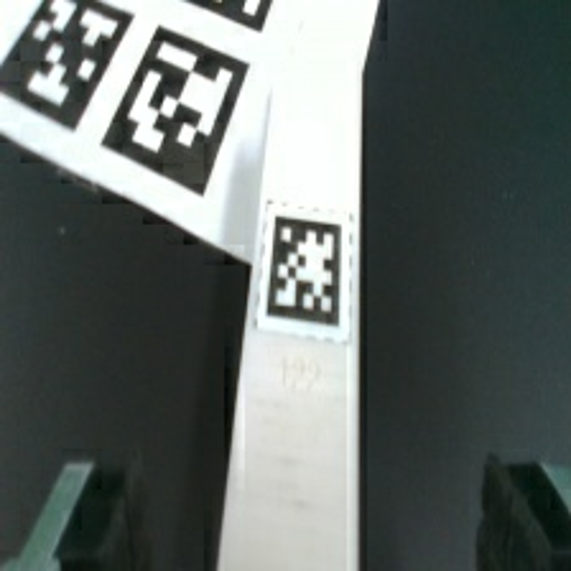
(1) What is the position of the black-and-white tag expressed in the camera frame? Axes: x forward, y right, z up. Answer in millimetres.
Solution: (108, 3, -6)
